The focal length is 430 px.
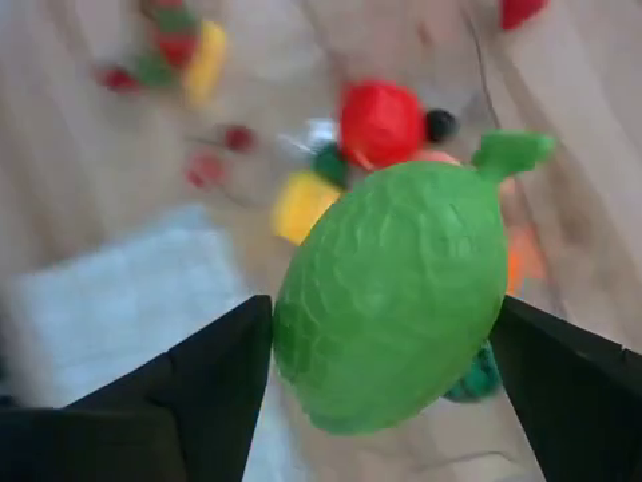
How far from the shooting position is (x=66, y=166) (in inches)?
16.00

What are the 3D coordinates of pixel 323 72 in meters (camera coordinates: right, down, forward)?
(0.002, -0.130, 0.337)

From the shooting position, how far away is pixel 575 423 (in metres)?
0.072

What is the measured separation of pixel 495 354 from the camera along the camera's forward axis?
10.2cm

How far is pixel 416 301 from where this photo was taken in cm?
8.3

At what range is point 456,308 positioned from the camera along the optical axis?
0.278ft

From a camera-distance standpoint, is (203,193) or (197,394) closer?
(197,394)

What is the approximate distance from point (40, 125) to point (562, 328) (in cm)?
46.5

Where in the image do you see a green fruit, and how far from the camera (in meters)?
(391,311), 0.084 meters

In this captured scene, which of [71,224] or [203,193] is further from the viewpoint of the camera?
[71,224]

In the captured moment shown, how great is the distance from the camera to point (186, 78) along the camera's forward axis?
1.199 feet

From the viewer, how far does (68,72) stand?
15.86 inches

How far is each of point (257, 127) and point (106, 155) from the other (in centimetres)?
14.4

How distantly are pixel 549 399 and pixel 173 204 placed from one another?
13.61 inches

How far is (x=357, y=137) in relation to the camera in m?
0.275

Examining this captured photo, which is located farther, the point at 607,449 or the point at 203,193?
the point at 203,193

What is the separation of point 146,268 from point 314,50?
218 millimetres

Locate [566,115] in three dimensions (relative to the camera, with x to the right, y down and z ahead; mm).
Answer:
(170, -87, 290)
